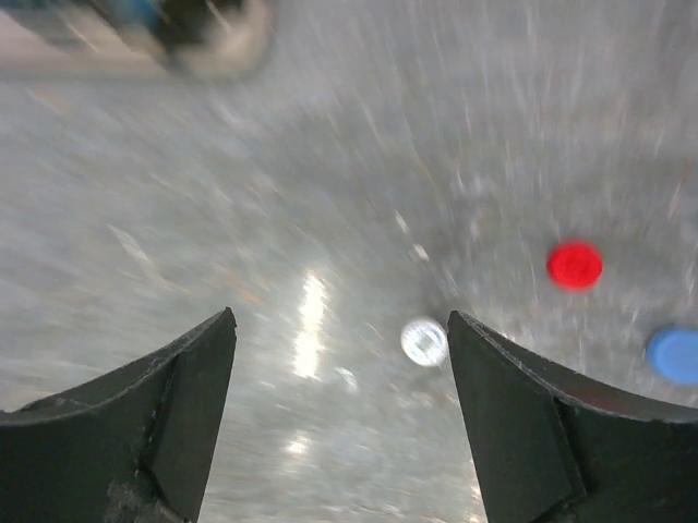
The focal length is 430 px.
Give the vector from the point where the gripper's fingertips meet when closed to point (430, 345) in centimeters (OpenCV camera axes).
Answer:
(5.9, 3.7, 14.4)

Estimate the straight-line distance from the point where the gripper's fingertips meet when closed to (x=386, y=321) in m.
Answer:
0.166

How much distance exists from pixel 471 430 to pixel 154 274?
30.7 cm

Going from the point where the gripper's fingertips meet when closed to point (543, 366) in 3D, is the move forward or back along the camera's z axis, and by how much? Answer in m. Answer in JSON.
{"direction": "back", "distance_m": 0.054}

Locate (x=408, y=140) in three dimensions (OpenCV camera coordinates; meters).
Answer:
(0.045, -0.089, 0.311)

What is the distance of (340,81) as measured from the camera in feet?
1.061

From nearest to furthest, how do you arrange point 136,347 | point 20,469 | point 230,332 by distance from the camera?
1. point 20,469
2. point 230,332
3. point 136,347

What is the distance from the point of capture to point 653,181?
0.901 feet

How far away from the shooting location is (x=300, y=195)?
0.328m

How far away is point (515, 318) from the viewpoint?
11.47 inches

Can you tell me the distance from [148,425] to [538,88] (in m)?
0.309

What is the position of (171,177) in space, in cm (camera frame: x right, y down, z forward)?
(-14.6, -7.1, 35.4)

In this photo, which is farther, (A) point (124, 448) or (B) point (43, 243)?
(B) point (43, 243)

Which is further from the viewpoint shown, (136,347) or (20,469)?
(136,347)

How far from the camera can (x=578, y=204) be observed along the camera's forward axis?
0.933ft

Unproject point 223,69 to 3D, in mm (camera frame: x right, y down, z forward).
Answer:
(-98, -153, 336)

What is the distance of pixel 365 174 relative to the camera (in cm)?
31.7

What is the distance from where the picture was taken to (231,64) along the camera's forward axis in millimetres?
335

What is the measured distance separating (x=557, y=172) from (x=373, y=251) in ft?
0.449

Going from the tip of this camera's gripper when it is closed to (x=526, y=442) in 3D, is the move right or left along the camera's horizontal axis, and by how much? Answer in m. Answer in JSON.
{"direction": "right", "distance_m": 0.039}

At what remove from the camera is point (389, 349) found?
31.0 centimetres

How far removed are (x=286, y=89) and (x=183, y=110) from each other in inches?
3.58

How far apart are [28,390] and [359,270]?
32.2 cm

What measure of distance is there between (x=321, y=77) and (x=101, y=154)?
0.205 meters

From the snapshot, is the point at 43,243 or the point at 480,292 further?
the point at 43,243

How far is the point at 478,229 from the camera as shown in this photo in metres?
0.298

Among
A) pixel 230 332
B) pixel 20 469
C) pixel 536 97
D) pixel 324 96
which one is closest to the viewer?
pixel 20 469
